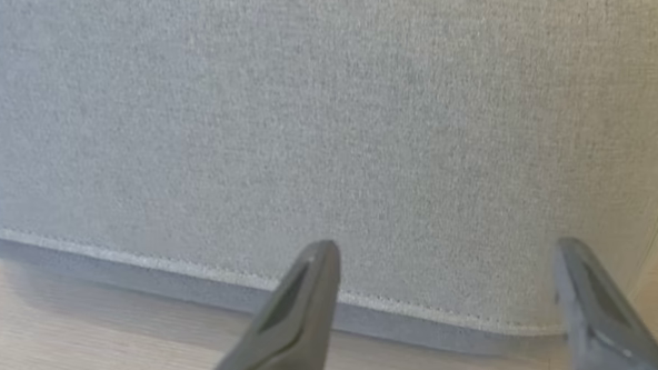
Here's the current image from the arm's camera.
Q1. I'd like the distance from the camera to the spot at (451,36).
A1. about 228 mm

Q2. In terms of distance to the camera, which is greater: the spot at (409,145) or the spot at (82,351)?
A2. the spot at (82,351)

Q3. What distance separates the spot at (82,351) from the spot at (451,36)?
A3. about 402 mm

